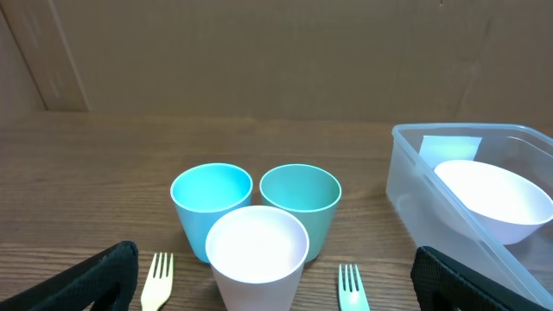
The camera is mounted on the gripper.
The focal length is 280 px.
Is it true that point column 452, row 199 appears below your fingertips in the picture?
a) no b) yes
a) no
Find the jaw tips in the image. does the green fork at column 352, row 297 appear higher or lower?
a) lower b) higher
a) lower
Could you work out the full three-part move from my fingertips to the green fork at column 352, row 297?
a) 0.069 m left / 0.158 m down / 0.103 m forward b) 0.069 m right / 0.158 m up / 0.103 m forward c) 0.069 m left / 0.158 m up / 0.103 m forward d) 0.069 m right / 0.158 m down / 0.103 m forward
d) 0.069 m right / 0.158 m down / 0.103 m forward
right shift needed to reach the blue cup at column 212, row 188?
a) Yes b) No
b) No
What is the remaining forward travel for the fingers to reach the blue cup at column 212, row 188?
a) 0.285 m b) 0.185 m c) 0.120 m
b) 0.185 m
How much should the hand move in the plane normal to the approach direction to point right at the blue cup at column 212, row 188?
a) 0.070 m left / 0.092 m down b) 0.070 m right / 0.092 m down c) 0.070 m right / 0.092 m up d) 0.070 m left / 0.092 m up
a) 0.070 m left / 0.092 m down
